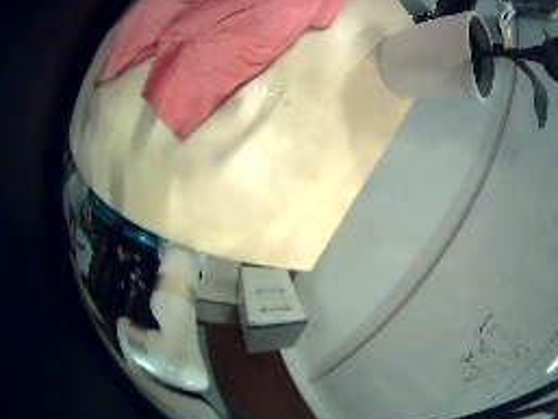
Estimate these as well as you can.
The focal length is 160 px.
What distance is there between pixel (279, 315) and pixel (485, 250)? (Unit: mm) Tell me briefly.
From pixel (279, 315) to pixel (485, 250) it is 1154 mm.
Estimate the camera's range to pixel (354, 183). (Unit: mm) Tell me briefly.
From the viewpoint of this photo, pixel (354, 183) is 366 mm away.
Which is the more faraway one, pixel (279, 315) or pixel (283, 59)? Tell me briefly.
Of the two, pixel (279, 315) and pixel (283, 59), the farther is pixel (279, 315).
